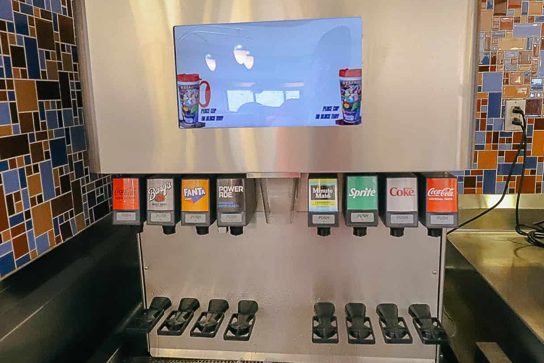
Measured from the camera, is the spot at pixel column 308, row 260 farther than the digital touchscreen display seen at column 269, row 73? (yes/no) yes
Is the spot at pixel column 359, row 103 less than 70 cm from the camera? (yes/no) no
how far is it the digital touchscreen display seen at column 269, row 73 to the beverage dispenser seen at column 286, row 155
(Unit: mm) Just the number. 171
